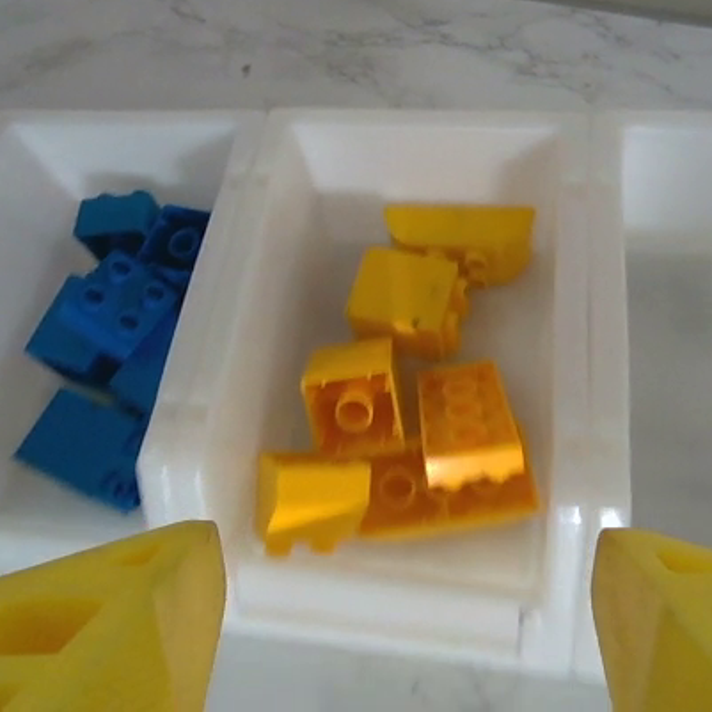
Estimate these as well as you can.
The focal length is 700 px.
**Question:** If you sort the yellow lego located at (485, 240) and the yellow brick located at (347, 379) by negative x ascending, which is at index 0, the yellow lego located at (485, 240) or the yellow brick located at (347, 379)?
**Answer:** the yellow lego

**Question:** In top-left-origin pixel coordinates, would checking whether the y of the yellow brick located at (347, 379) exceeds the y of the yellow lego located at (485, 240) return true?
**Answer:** yes

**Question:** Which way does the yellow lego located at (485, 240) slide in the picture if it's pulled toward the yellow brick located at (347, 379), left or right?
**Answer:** left

